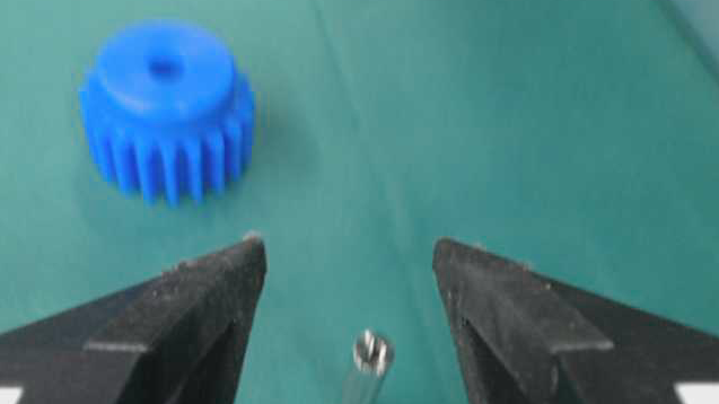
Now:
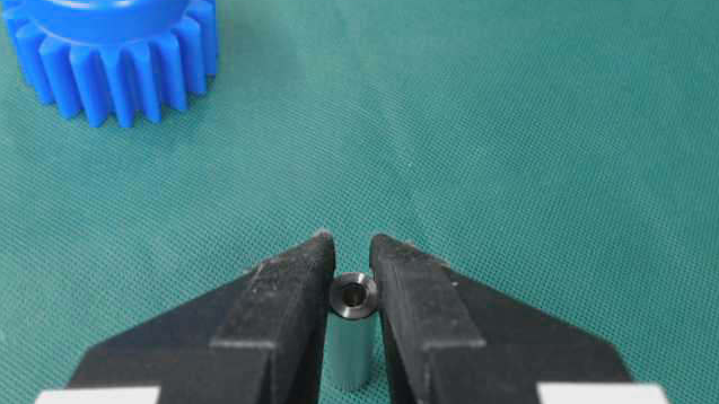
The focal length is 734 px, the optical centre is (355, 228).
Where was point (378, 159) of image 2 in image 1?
[382, 237]
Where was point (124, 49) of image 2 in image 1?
[180, 143]
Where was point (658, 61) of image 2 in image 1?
[623, 160]
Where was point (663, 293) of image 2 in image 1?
hidden
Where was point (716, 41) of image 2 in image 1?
[674, 143]
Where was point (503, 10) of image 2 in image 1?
[492, 113]
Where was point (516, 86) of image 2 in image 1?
[500, 178]
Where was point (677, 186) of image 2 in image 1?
[635, 268]
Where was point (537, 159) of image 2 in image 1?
[516, 241]
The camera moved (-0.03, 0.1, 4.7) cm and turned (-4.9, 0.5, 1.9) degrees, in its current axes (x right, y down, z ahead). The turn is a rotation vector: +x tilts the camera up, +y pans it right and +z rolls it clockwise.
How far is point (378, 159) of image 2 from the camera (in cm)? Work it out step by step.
Match in image 1: (382, 237)
Lens distortion: small
Without the rotation = (382, 237) rotated by (4.9, -0.5, -1.9) degrees = (375, 173)
Disparity in y = 173 - 159 = 14 px
Pixels from centre = 173 - 228 = -55 px
Depth = (focal length * move down - pixels from centre * move ahead) / disparity = (734 * 0.1 - (-55) * 4.7) / 14 = (73.4 - (-258.5)) / 14 = 331.9 / 14 = 23.7 cm
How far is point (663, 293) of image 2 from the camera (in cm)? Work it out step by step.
Match in image 1: hidden, so can't triangulate
Depth by eye ≈ 22.9 cm
